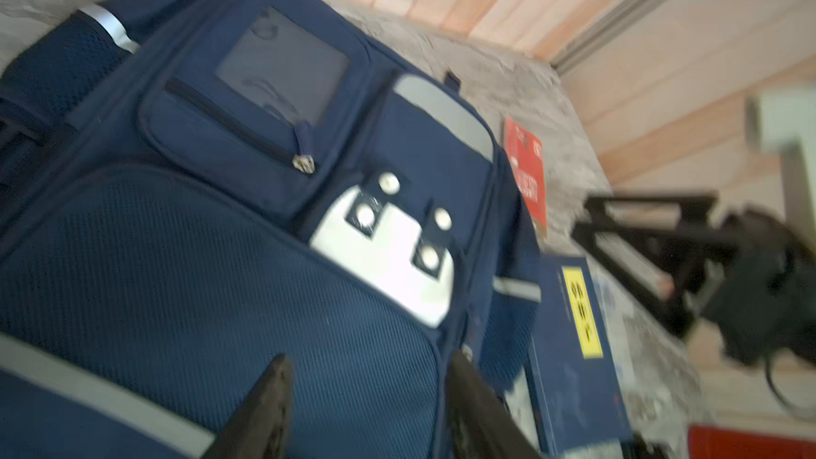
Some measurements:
**Question:** To reach the red packet in this image, which way should the blue book go vertically?
**Answer:** Up

**Question:** Alignment check: must the red packet move left or right in the picture to be in line with the fixed gripper?
**Answer:** Left

**Question:** To drag the blue book across to the bag near (232, 194), does it go up or down in the image?
**Answer:** Up

**Question:** Horizontally in the image, which side of the blue book is the gripper on?
**Answer:** Left

